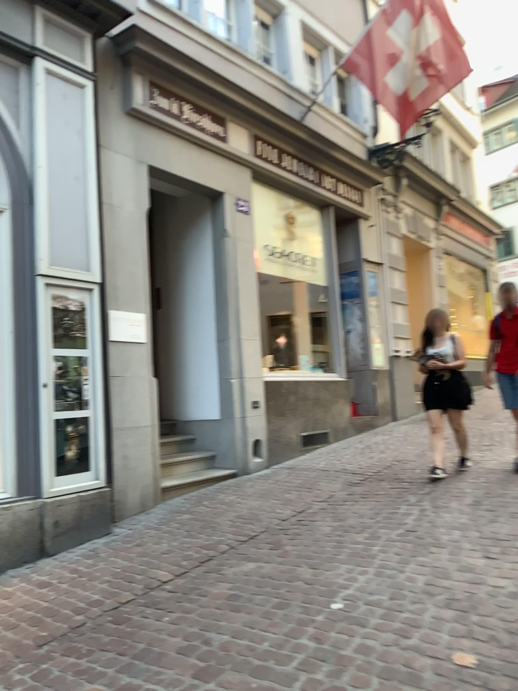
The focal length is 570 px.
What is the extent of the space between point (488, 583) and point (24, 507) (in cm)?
294

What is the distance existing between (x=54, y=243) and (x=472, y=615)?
145 inches

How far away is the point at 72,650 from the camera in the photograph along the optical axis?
2.60m

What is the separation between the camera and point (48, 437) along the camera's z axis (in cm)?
411

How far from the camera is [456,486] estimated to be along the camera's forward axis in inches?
177

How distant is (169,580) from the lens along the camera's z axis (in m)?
3.30

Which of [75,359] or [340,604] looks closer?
[340,604]

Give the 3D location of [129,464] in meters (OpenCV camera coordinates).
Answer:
(-1.09, 1.07, 4.86)

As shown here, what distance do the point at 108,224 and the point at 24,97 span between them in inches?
44.2

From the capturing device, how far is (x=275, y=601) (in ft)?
9.29

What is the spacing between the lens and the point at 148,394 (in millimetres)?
4992

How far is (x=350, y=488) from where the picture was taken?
483 centimetres

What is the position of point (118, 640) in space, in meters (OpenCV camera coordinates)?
(-0.64, 1.40, 2.65)

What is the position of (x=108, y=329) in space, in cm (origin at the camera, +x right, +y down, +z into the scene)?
(-127, -7, 484)

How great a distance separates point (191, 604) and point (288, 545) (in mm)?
913

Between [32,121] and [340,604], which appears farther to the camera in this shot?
[32,121]

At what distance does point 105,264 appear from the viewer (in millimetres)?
4836

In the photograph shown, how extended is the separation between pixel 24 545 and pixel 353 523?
2.25 meters

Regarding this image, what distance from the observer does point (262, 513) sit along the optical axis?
4.49m

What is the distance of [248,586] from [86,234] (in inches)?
117
